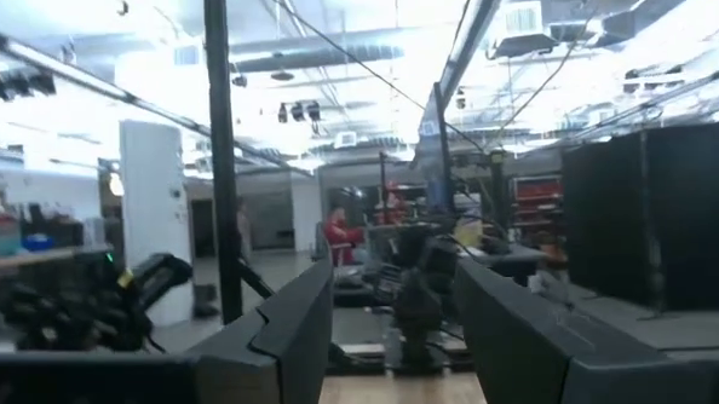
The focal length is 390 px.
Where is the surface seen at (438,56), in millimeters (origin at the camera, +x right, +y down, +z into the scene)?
(896, -1647, 4455)

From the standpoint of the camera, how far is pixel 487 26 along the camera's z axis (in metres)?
3.477

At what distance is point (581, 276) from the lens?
170.13 inches

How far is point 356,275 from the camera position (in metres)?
1.361

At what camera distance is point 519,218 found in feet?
15.659

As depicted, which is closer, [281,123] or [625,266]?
[625,266]

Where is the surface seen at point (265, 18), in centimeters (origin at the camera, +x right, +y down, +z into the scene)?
(-94.0, -183.8, 394.8)

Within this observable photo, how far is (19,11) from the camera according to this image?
350.1cm

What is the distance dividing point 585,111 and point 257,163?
399.0 centimetres

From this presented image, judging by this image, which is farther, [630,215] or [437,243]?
[630,215]

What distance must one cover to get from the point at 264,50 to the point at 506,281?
4.608 meters

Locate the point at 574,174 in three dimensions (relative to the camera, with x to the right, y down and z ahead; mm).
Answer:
(2427, -307, 4428)

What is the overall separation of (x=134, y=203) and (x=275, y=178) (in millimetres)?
1669

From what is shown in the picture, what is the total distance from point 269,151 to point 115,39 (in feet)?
6.377

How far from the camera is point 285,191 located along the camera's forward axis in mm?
4877

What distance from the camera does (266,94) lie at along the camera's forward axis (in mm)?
4948

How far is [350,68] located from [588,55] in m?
2.745

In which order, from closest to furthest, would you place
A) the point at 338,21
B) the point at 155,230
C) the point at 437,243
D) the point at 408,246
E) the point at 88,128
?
the point at 437,243
the point at 408,246
the point at 155,230
the point at 338,21
the point at 88,128

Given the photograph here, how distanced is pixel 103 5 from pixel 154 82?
1.021 meters

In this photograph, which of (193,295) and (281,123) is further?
(281,123)

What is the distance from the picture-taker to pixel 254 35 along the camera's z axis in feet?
13.564

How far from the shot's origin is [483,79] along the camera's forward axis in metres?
4.754

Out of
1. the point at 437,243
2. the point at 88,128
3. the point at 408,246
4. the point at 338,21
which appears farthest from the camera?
the point at 88,128
